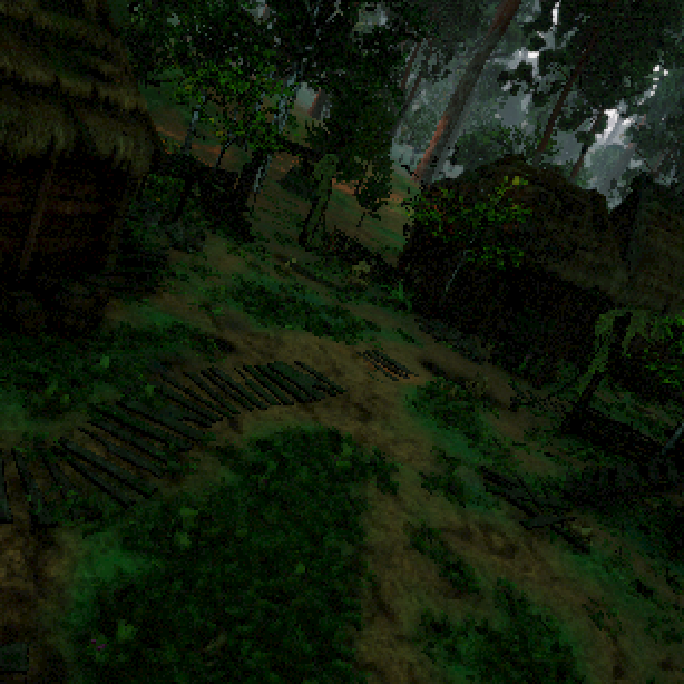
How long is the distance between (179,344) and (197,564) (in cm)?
679

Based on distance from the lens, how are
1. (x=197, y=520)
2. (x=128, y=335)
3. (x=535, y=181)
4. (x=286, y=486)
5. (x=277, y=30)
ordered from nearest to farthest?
(x=197, y=520)
(x=286, y=486)
(x=128, y=335)
(x=535, y=181)
(x=277, y=30)

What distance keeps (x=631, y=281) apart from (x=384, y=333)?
45.8 ft

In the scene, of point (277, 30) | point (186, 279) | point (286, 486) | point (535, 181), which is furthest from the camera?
point (277, 30)

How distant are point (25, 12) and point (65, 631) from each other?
376 inches

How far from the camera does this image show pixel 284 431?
13143mm

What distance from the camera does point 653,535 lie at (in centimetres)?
1563

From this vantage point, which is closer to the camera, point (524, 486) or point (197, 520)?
point (197, 520)

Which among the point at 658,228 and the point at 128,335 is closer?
the point at 128,335

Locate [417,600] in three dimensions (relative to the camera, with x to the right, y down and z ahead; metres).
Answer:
(1.13, 3.91, 10.44)

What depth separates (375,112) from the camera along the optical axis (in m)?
46.2

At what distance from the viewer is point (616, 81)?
197 ft

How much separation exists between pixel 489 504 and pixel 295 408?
4.31 m

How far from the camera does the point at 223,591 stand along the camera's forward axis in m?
8.81

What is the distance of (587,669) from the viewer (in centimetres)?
1095

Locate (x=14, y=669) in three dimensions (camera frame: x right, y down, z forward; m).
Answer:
(-3.21, 3.22, 6.71)

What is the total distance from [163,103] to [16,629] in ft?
138

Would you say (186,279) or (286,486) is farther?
(186,279)

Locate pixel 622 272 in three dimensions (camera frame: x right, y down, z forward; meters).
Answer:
(11.11, -2.62, 28.77)

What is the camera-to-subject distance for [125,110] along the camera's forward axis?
44.0 feet

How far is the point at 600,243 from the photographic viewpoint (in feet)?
94.5

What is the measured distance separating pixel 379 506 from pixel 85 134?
793cm

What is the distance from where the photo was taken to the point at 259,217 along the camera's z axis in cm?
2986
